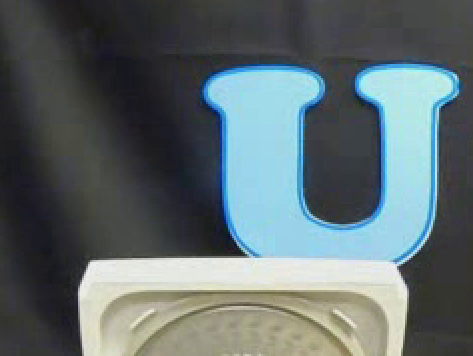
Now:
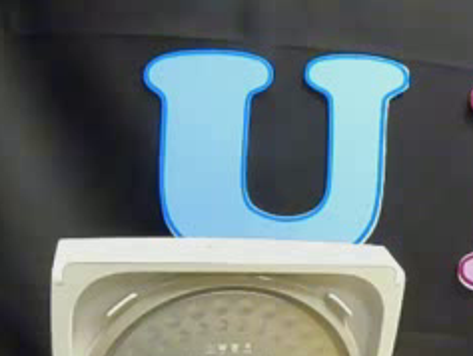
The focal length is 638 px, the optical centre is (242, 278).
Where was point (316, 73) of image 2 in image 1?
[366, 83]
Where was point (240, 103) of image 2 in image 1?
[294, 116]
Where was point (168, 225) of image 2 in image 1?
[231, 234]
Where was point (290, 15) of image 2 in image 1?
[338, 27]
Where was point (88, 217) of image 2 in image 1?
[159, 227]
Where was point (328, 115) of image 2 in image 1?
[380, 124]
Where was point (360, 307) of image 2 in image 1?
[365, 321]
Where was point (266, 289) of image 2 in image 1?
[273, 305]
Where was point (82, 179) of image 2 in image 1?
[153, 191]
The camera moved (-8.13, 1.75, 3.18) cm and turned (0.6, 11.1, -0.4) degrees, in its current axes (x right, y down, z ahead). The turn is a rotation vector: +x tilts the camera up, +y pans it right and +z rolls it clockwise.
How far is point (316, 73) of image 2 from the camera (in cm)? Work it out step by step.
In image 1: (366, 83)
Lens distortion: too large to triangulate
Estimated depth ≈ 74.1 cm
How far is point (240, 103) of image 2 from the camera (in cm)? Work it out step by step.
In image 1: (294, 116)
Lens distortion: too large to triangulate
Estimated depth ≈ 75.3 cm
